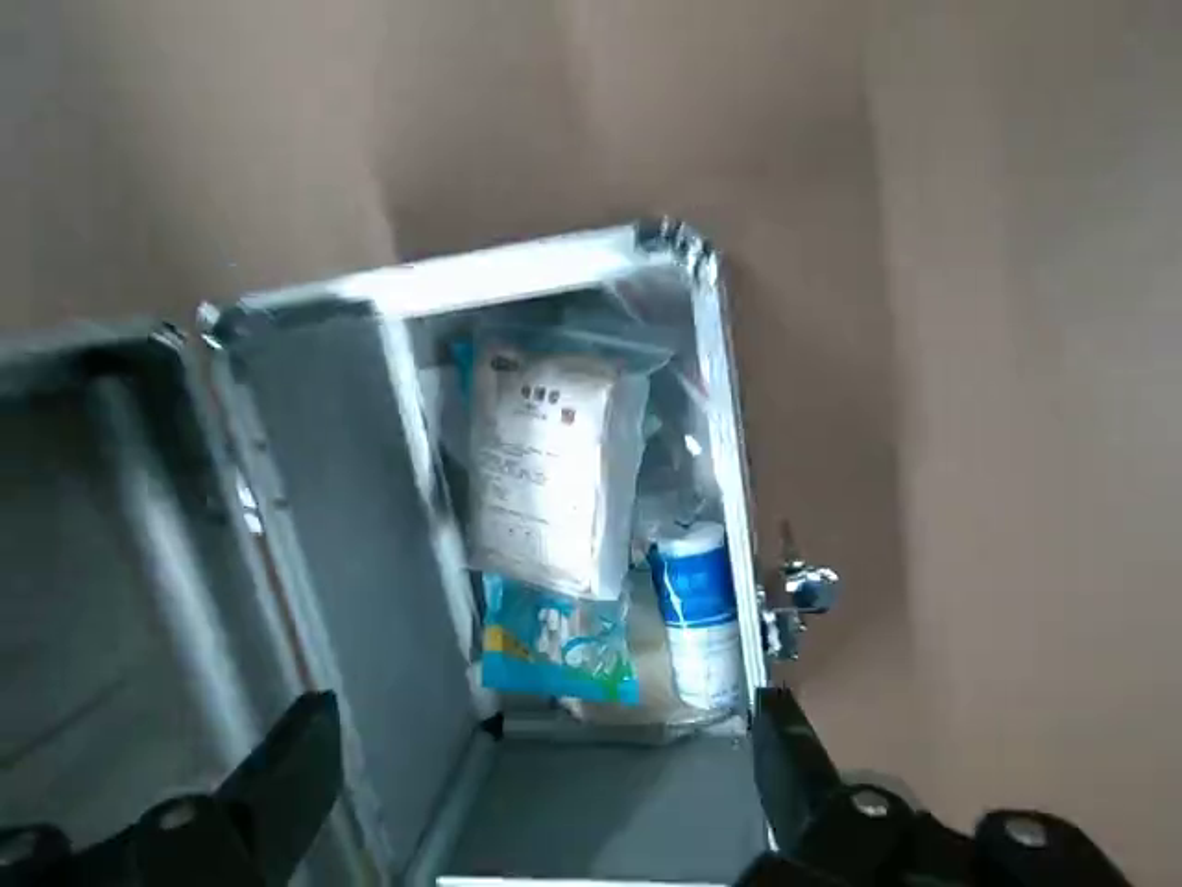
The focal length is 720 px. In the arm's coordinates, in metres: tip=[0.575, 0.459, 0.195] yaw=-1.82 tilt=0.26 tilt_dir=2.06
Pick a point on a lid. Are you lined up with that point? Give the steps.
Lid: at (111, 612)
Going straight down, the gripper lands at: (651, 455)
Gap right in the picture ≈ -0.149 m
Gap up in the picture ≈ -0.012 m
Picture right, in the arm's axes = (cos(yaw), sin(yaw)) = (cos(-1.82), sin(-1.82)) = (-0.247, -0.969)
Picture up, in the arm's axes = (-sin(yaw), cos(yaw)) = (0.969, -0.247)
Move = gap right · picture right + gap up · picture up = -0.149 · (-0.247, -0.969) + (-0.012) · (0.969, -0.247) = (0.025, 0.147) m
Goal = tip + move = (0.575, 0.459) + (0.025, 0.147) = (0.600, 0.606) m
Distance to move = √(0.025² + 0.147²) = 0.149 m
Lined up (within 0.02 m)? 0.149 ≥ 0.02, so no
